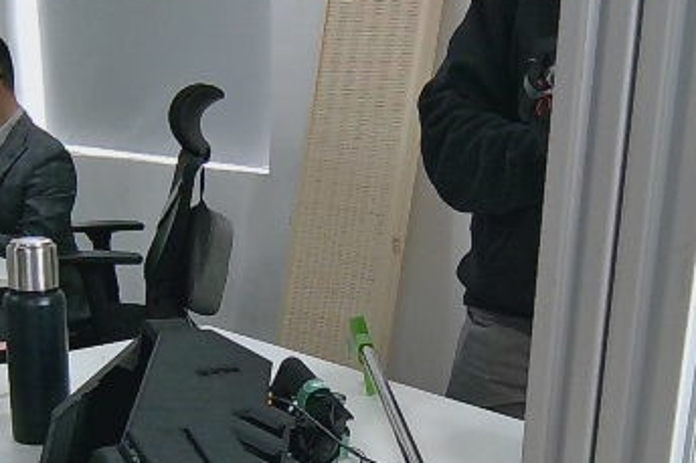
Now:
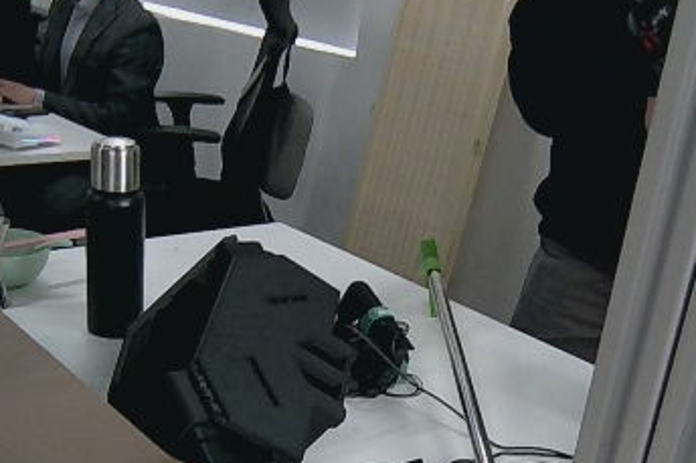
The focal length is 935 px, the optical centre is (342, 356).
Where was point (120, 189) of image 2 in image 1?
[39, 287]
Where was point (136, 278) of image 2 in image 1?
[60, 379]
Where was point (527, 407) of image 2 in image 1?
out of view
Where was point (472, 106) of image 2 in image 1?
[386, 205]
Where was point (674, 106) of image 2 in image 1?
[576, 37]
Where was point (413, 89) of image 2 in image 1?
[328, 196]
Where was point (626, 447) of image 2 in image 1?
[577, 400]
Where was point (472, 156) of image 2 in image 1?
[392, 253]
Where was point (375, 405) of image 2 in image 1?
out of view
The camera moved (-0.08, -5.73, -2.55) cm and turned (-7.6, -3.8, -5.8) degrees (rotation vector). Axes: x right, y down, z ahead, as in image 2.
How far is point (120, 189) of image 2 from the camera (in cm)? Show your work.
In image 1: (39, 287)
Lens distortion: small
Without the rotation = (39, 287) rotated by (7.6, 3.8, 5.8) degrees = (115, 136)
Parallax in y = 136 - 189 = -53 px
Pixels from centre = 136 - 356 = -220 px
Depth = (focal length · move down - pixels from centre · move ahead) / parallax = (935 · (-5.73) - (-220) · (-2.55)) / (-53) = (-5357.55 - 561) / (-53) = -5918.55 / (-53) = 111.7 cm
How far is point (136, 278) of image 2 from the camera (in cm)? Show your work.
In image 1: (60, 379)
Lens distortion: small
Without the rotation = (60, 379) rotated by (7.6, 3.8, 5.8) degrees = (130, 230)
Parallax in y = 230 - 278 = -48 px
Pixels from centre = 230 - 356 = -126 px
Depth = (focal length · move down - pixels from centre · move ahead) / parallax = (935 · (-5.73) - (-126) · (-2.55)) / (-48) = (-5357.55 - 321.3) / (-48) = -5678.85 / (-48) = 118.3 cm
